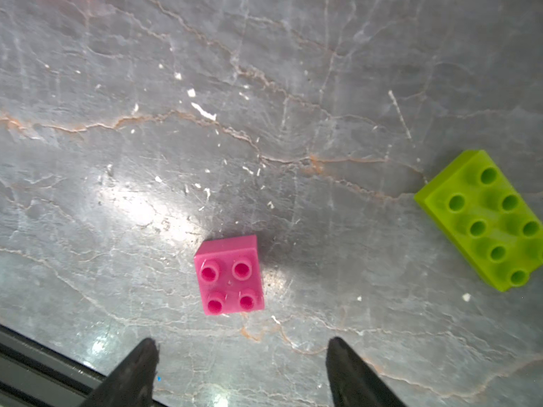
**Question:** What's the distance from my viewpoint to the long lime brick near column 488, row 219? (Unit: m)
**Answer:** 0.110 meters

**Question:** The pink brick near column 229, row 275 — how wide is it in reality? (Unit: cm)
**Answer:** 3.1 centimeters

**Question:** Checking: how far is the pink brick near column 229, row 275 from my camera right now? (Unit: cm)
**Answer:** 11.7 centimeters

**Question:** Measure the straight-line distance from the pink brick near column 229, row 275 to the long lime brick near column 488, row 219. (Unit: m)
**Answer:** 0.124 meters

